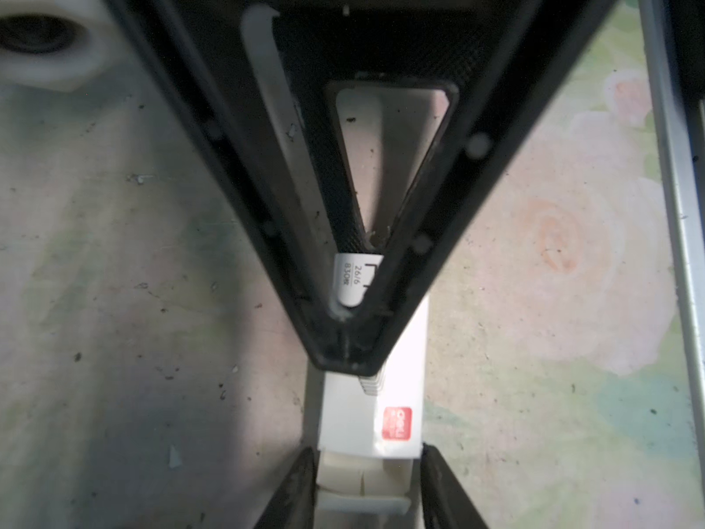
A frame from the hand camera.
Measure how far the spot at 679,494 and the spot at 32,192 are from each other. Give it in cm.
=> approx. 25.1 centimetres
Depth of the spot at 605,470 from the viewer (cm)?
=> approx. 9.5 centimetres
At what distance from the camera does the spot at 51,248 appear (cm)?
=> approx. 10.9 centimetres
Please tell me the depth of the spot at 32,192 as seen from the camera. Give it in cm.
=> approx. 11.3 centimetres
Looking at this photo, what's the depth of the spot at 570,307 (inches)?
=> approx. 4.2 inches
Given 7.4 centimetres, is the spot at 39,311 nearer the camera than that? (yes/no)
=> no
